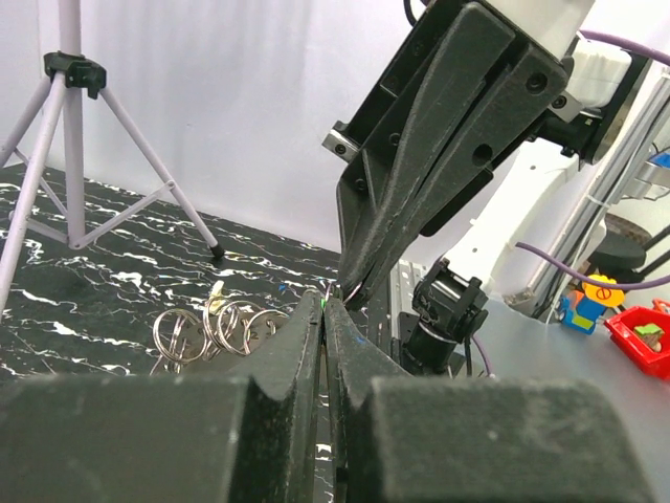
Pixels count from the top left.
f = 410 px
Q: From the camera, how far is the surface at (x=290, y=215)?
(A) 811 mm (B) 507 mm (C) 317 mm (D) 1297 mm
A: A
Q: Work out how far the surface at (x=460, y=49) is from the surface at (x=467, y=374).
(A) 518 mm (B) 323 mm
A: A
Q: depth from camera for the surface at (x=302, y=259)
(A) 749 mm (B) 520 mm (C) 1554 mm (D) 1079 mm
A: A
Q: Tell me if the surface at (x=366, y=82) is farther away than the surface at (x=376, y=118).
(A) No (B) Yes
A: B
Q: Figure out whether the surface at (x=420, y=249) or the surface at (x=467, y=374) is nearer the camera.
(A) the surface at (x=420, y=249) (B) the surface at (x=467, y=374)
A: B
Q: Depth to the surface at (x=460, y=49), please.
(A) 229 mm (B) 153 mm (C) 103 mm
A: B
